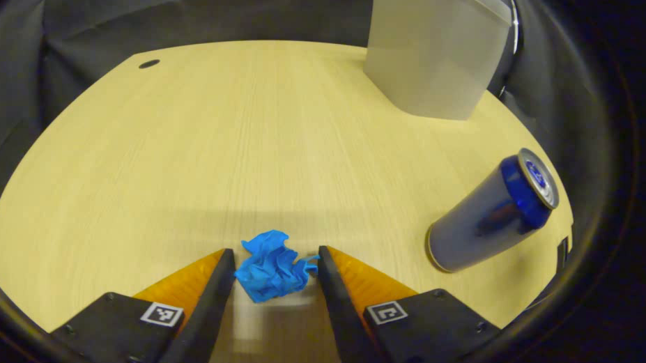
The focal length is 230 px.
Input: How far off is the grey garbage bin at x=431, y=58 from whoever took this picture?
1. 51 cm
2. 24 cm
Output: 2.
Input: In the actual world, pixel x=286, y=63 is how far from the pale wooden counter at x=218, y=134?
1. 7 cm
2. 27 cm
3. 11 cm
4. 17 cm
Output: 2.
Input: How far back from the lens is the pale wooden counter at x=218, y=134?
1. 22 cm
2. 10 cm
3. 45 cm
Output: 1.
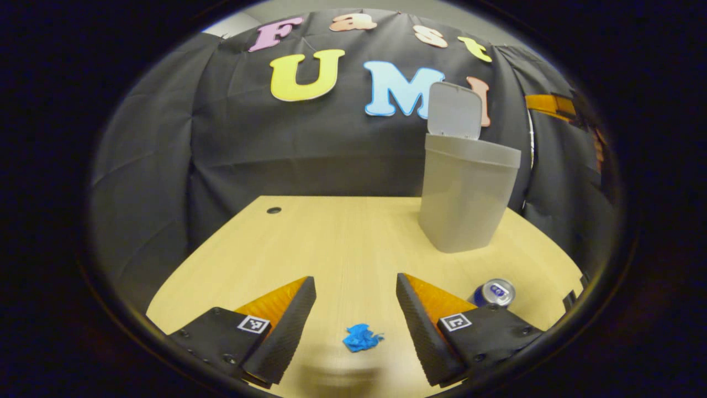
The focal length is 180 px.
Input: How far off is the grey bin at x=464, y=204 from whoever took this picture?
1. 55 cm
2. 19 cm
3. 32 cm
Output: 3.
Input: In the actual world, the grey bin at x=464, y=204 is how far from the light wooden table at x=331, y=237?
1. 17 cm
2. 34 cm
Output: 2.
Input: How far back from the lens is pixel x=436, y=167?
1. 81 cm
2. 39 cm
Output: 2.
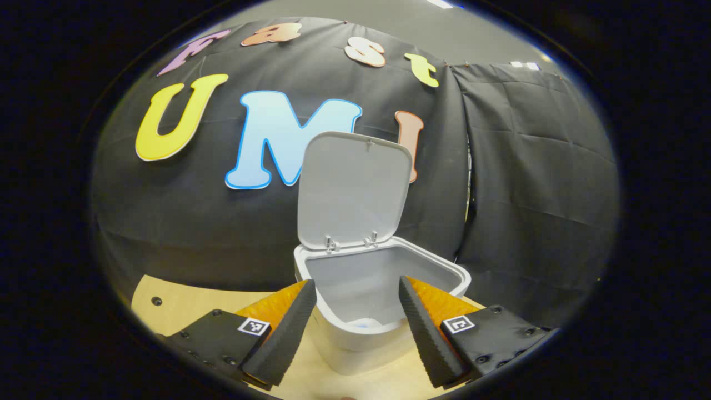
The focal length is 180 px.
Input: How far off is pixel x=410, y=301 from whoever took this picture?
1. 10 cm
2. 5 cm
3. 43 cm
4. 21 cm
Output: 1.
Input: In the actual world, pixel x=347, y=256 is how far from pixel x=410, y=301?
1. 22 cm
2. 15 cm
3. 34 cm
4. 51 cm
Output: 1.
Input: How far back from the lens is pixel x=370, y=249?
1. 18 cm
2. 9 cm
3. 34 cm
Output: 3.
